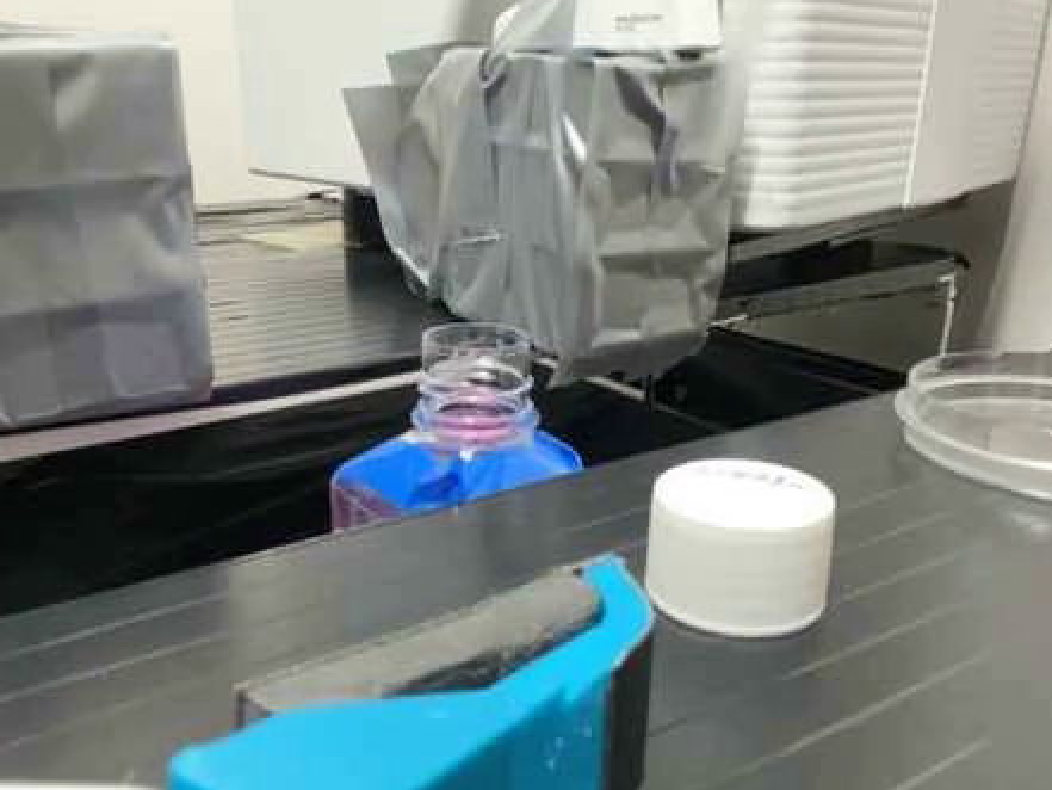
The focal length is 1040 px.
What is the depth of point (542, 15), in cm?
43.8
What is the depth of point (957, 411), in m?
0.34
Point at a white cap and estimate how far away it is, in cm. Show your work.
Position in the image: (745, 552)
Opposite edges: (647, 540), (832, 556)
Size in pixels = √((832 − 647)² + (556 − 540)²) = 186 px
Real size ≈ 3.8 cm
Depth = focal length × real size / size in pixels = 1040 × 3.8 / 186 = 21.2 cm
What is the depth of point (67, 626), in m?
0.23
